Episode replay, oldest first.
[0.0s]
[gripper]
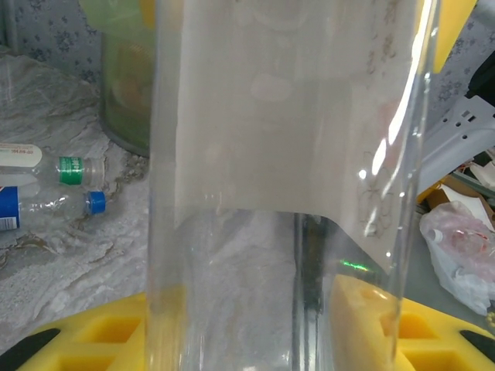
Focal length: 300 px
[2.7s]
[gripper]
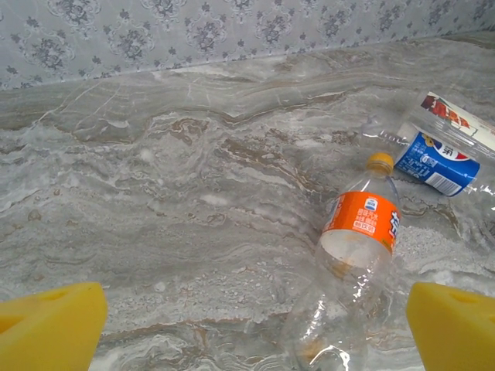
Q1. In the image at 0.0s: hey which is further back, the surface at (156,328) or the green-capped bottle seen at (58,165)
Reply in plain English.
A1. Farther: the green-capped bottle seen at (58,165)

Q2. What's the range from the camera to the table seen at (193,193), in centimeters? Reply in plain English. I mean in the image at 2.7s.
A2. 36.7 centimeters, roughly.

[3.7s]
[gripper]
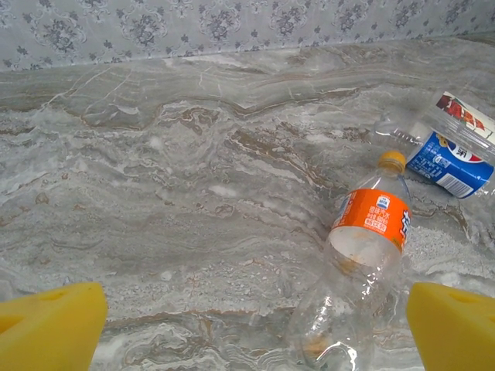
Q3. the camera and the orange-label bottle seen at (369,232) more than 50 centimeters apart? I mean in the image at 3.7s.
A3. No

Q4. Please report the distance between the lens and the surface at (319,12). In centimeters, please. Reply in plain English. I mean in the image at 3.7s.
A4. About 50.3 centimeters.

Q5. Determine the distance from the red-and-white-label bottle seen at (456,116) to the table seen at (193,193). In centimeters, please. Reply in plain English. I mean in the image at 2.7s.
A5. The distance is about 34.4 centimeters.

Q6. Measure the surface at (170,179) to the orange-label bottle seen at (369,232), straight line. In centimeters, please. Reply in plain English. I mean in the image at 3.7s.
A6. My estimate is 22.8 centimeters.

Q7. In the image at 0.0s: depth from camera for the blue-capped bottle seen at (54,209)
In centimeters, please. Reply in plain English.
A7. Maybe 38.8 centimeters.

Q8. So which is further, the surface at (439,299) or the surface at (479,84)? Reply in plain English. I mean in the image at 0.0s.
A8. The surface at (439,299) lies farther out.

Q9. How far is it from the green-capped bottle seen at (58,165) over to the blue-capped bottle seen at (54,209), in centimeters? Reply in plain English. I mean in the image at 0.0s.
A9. ~6.0 centimeters

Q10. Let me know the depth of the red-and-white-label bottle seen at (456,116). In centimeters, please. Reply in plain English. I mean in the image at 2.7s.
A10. It's about 38.1 centimeters away.

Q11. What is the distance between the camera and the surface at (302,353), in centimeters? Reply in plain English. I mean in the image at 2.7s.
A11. The camera is 28.3 centimeters from the surface at (302,353).

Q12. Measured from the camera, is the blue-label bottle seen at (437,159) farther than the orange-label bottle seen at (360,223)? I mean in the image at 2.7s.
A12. Yes

